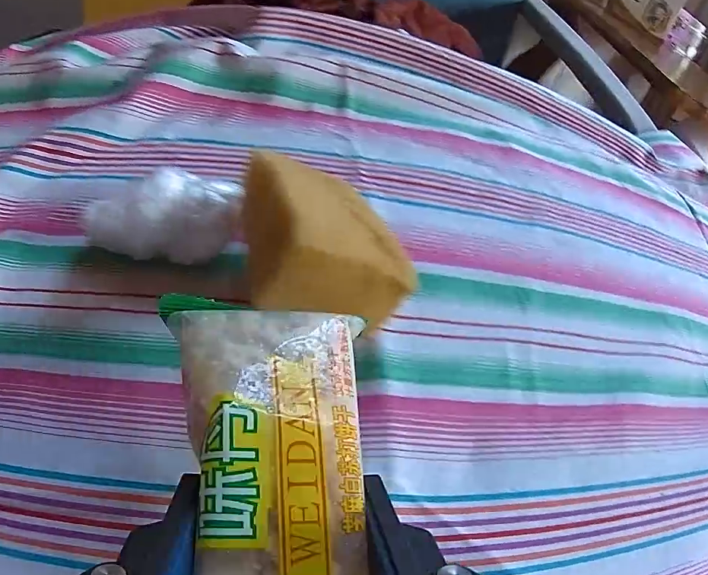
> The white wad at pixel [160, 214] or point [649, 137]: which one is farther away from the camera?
point [649, 137]
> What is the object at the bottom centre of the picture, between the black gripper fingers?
A packaged snack
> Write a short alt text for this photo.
A robot gripper holds a packaged snack above a striped cloth with other items on it.
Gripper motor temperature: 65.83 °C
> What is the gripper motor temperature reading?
65.83 °C
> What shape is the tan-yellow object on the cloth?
It is a chunky wedge-like block with flat faces and angled edges.
